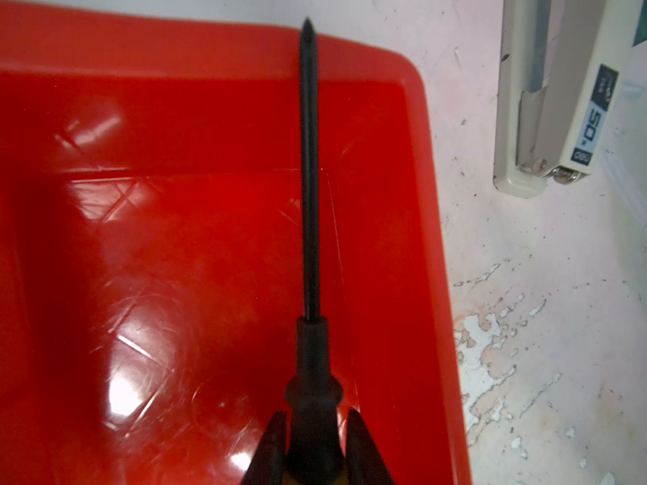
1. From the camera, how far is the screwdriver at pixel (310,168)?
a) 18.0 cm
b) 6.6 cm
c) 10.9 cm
b)
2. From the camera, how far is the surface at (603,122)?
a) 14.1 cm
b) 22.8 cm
a)
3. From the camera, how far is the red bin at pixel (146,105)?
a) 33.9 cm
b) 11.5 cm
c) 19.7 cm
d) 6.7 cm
d)
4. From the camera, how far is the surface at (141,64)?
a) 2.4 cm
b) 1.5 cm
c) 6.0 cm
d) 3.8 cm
c)
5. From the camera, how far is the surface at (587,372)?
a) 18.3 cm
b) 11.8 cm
a)
